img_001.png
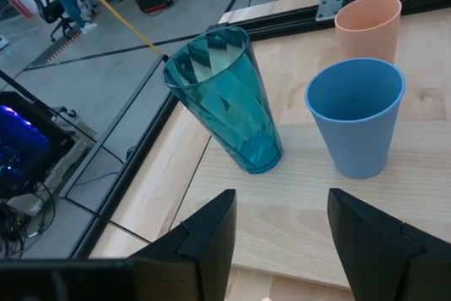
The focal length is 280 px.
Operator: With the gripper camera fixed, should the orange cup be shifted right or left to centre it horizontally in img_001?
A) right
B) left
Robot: B)
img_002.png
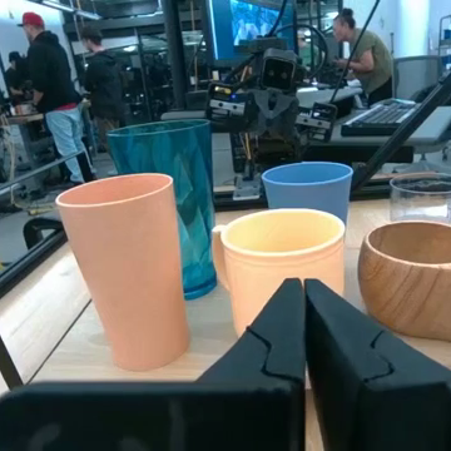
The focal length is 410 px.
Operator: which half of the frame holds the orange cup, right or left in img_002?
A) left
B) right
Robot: A)
